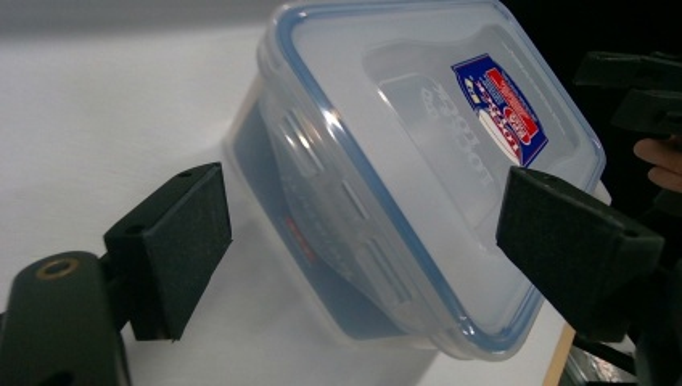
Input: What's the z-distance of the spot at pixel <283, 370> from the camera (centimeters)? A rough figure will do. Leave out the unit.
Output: 13
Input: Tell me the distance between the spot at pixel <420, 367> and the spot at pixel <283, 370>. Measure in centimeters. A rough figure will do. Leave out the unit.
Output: 7
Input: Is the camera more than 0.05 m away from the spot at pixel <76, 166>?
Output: Yes.
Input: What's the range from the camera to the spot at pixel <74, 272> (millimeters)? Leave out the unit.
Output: 62
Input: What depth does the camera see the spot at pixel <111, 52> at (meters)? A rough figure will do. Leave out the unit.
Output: 0.14
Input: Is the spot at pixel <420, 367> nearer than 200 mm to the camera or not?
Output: Yes.
